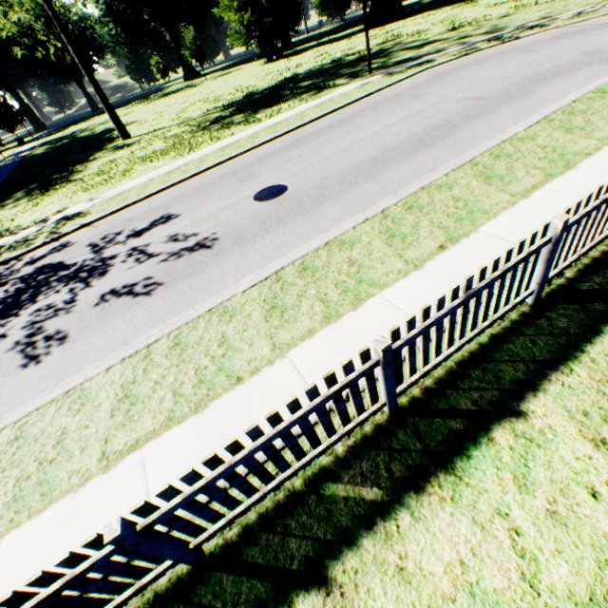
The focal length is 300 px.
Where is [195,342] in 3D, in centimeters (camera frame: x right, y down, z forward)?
(-185, 66, 518)

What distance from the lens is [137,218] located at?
422 inches

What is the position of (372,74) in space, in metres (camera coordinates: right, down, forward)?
(3.97, -13.23, 17.53)

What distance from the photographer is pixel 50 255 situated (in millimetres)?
10398

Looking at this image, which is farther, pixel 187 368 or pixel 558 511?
pixel 187 368

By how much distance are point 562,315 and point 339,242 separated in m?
3.73

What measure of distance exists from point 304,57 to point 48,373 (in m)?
42.8

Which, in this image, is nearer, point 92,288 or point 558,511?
point 558,511

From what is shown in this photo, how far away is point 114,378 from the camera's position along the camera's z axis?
5059 millimetres

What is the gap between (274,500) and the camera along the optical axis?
3.24 metres

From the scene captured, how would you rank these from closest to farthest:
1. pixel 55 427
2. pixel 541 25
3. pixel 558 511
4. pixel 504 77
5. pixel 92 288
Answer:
1. pixel 558 511
2. pixel 55 427
3. pixel 92 288
4. pixel 504 77
5. pixel 541 25

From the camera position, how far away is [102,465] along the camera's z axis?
3951mm

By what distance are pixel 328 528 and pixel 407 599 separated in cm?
80

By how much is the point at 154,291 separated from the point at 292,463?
526cm

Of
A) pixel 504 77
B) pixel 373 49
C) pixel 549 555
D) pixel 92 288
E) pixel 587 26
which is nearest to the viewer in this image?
pixel 549 555

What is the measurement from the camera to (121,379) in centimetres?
500

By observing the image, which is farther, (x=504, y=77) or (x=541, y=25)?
(x=541, y=25)

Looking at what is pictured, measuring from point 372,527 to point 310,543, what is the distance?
616 millimetres

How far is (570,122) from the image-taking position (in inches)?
287

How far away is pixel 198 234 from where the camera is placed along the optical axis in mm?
8484

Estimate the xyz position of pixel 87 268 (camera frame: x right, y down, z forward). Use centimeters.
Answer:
(-623, -103, 877)

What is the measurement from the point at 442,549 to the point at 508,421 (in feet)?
4.67

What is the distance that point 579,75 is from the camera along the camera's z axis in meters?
9.48
